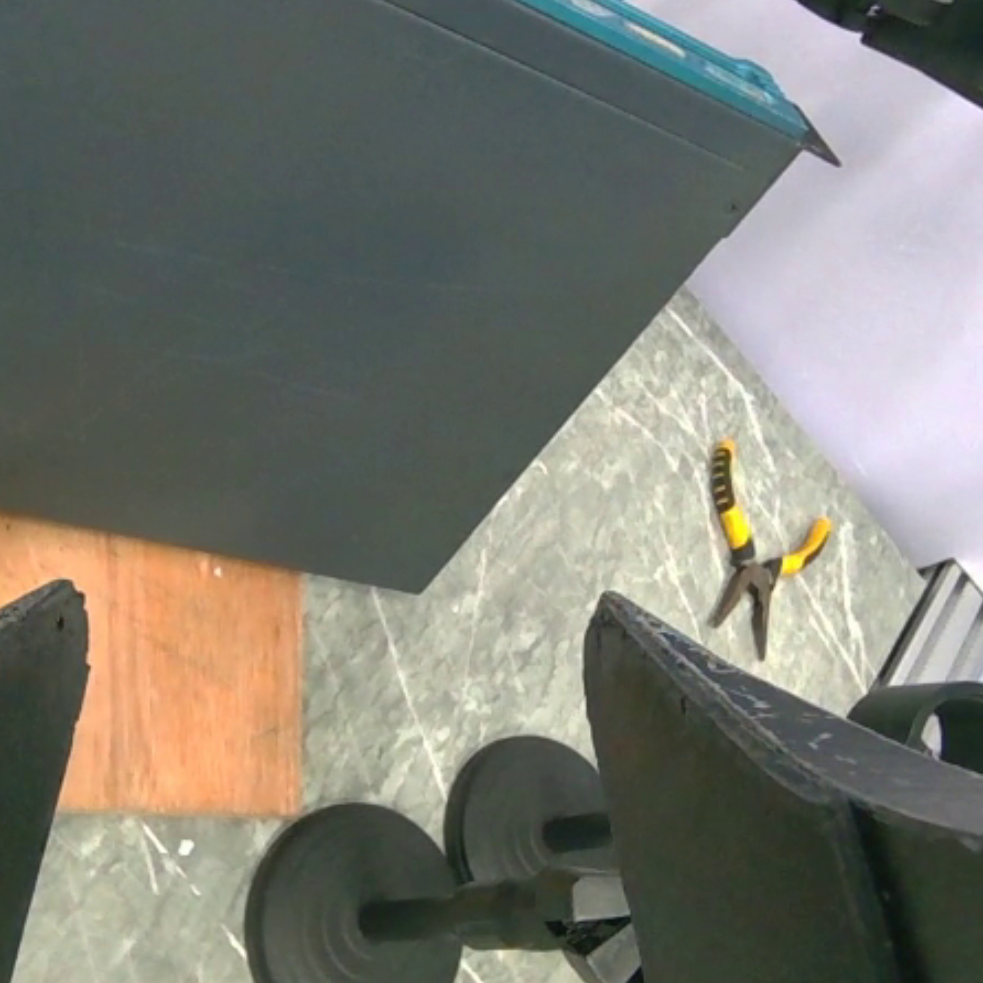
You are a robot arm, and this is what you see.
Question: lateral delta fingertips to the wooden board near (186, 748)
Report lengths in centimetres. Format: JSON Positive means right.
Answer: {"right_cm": -8.2}

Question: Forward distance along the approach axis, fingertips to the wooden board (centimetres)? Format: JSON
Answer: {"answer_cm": 10.5}

